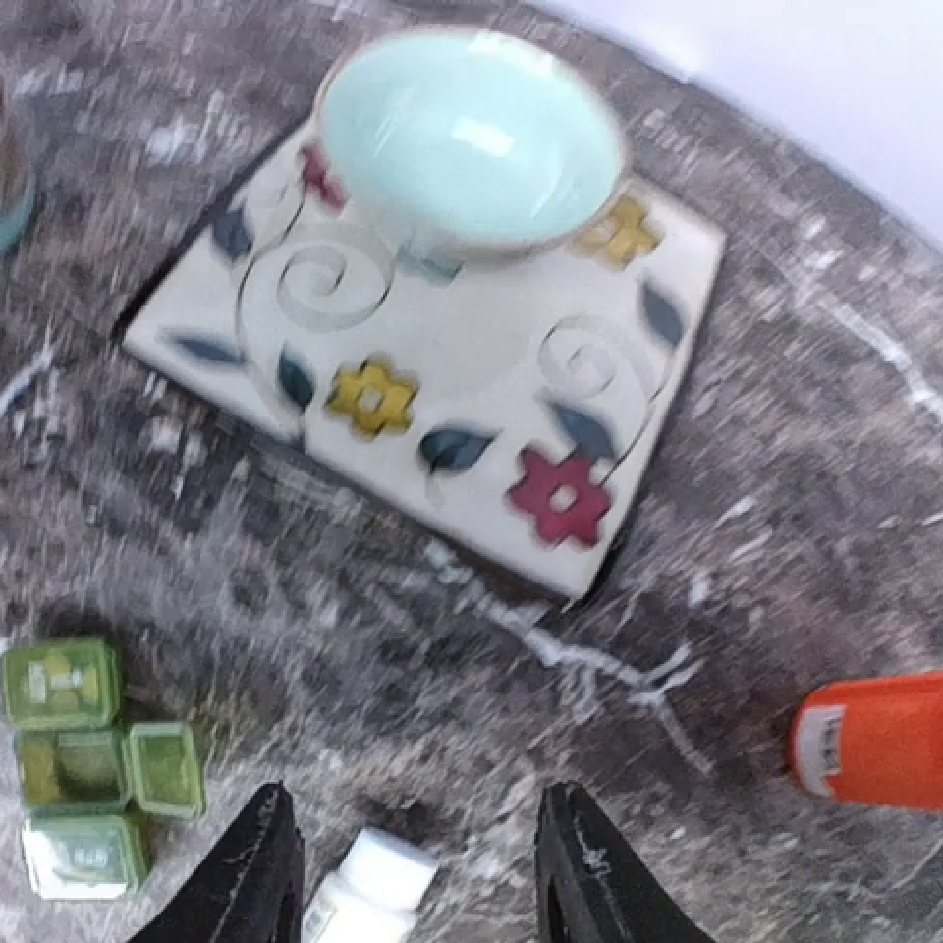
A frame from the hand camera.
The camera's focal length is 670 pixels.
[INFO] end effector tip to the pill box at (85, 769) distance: 16.6cm
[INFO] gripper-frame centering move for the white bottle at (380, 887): 1.2cm left, then 10.8cm down
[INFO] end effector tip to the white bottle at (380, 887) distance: 11.8cm
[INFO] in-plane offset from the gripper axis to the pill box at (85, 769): 11.7cm left, then 9.2cm down
